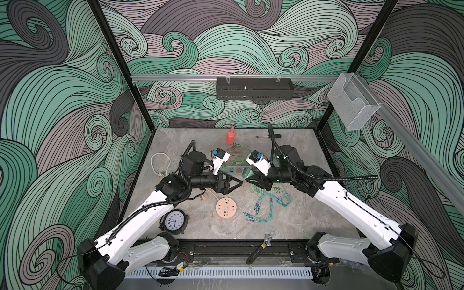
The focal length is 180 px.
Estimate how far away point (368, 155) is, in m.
0.854
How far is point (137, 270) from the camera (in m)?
0.716
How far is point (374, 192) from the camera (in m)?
0.823
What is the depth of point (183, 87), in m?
1.042
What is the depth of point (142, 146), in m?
1.147
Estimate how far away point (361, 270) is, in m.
0.714
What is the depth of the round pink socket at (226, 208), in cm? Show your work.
Edges: (218, 216), (234, 201)
Physical span ≈ 10.4 cm
Span in the image = √((234 − 218)² + (216 − 201)²) = 22 px
Depth = focal length × physical span ÷ span in the image = 180 × 10.4 ÷ 22 = 85.1 cm
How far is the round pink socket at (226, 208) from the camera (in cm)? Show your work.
Edges: (218, 201), (234, 216)
Physical span ≈ 10.6 cm
Span in the image = √((234 − 218)² + (216 − 201)²) = 22 px
Depth = focal length × physical span ÷ span in the image = 180 × 10.6 ÷ 22 = 86.7 cm
